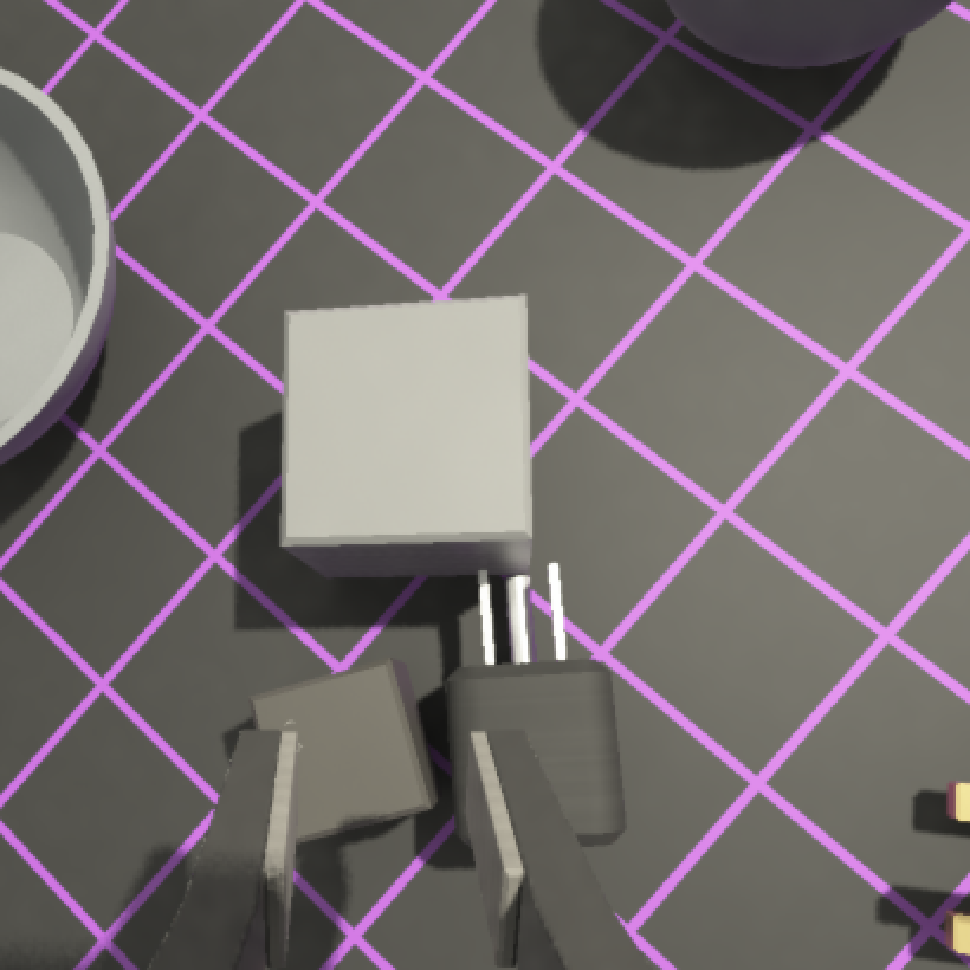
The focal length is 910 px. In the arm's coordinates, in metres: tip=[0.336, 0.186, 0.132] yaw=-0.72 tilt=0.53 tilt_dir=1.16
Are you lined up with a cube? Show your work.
Cube: at (353, 746)
Going straight down, the gripper lands at: (434, 744)
Gap right in the picture ≈ -0.011 m
Gap up in the picture ≈ 0.001 m
Picture right, in the arm's axes = (cos(yaw), sin(yaw)) = (cos(-0.72), sin(-0.72)) = (0.752, -0.659)
Picture up, in the arm's axes = (-sin(yaw), cos(yaw)) = (0.659, 0.752)
Move = gap right × picture right + gap up × picture up = -0.011 × (0.752, -0.659) + 0.001 × (0.659, 0.752) = (-0.008, 0.008) m
Target = tip + move = (0.336, 0.186) + (-0.008, 0.008) = (0.328, 0.194) m
Length of the move = √((-0.008)² + 0.008²) = 0.011 m
Lined up (within 0.02 m)? 0.011 < 0.02, so yes
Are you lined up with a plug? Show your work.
Plug: at (550, 715)
Going straight down, the gripper lands at: (434, 744)
Gap right in the picture ≈ 0.022 m
Gap up in the picture ≈ 0.006 m
Picture right, in the arm's axes = (cos(yaw), sin(yaw)) = (cos(-0.72), sin(-0.72)) = (0.752, -0.659)
Picture up, in the arm's axes = (-sin(yaw), cos(yaw)) = (0.659, 0.752)
Move = gap right × picture right + gap up × picture up = 0.022 × (0.752, -0.659) + 0.006 × (0.659, 0.752) = (0.020, -0.010) m
Target = tip + move = (0.336, 0.186) + (0.020, -0.010) = (0.356, 0.176) m
Length of the move = √(0.020² + (-0.010)²) = 0.022 m
Lined up (within 0.02 m)? 0.022 ≥ 0.02, so no
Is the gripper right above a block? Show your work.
Block: at (408, 438)
Going straight down, the gripper lands at: (434, 744)
Gap right in the picture ≈ 0.000 m
Gap up in the picture ≈ 0.052 m
Picture right, in the arm's axes = (cos(yaw), sin(yaw)) = (cos(-0.72), sin(-0.72)) = (0.752, -0.659)
Picture up, in the arm's axes = (-sin(yaw), cos(yaw)) = (0.659, 0.752)
Move = gap right × picture right + gap up × picture up = 0.000 × (0.752, -0.659) + 0.052 × (0.659, 0.752) = (0.034, 0.039) m
Target = tip + move = (0.336, 0.186) + (0.034, 0.039) = (0.370, 0.225) m
Length of the move = √(0.034² + 0.039²) = 0.052 m
Lined up (within 0.02 m)? 0.052 ≥ 0.02, so no
